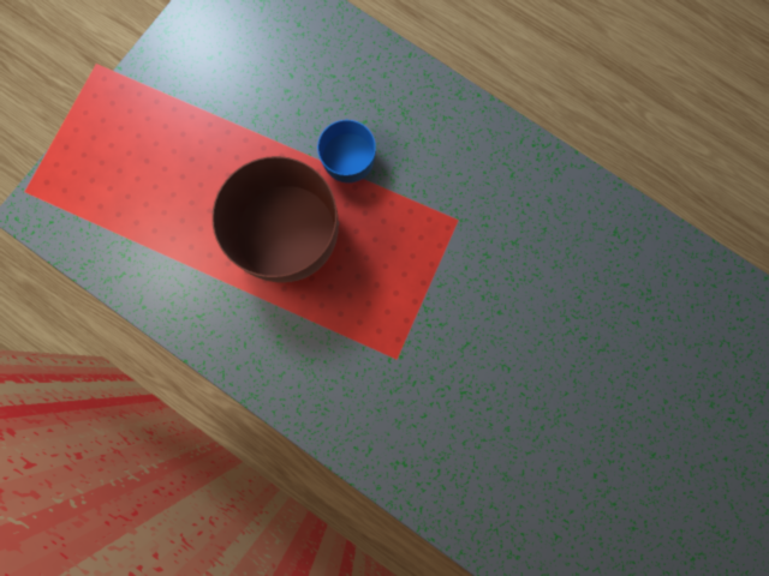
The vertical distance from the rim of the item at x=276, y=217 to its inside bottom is 0.102 m.
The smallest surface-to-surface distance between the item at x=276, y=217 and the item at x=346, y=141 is 0.027 m.
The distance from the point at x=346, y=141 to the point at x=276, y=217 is 0.171 m.
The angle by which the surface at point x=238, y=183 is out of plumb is 2°.
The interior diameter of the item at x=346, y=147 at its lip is 0.088 m.
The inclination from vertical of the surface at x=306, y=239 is 90°.
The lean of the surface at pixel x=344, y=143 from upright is 90°.
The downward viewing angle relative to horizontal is 81°.
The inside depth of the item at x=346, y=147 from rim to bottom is 0.043 m.
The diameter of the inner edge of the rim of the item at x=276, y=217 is 0.176 m.
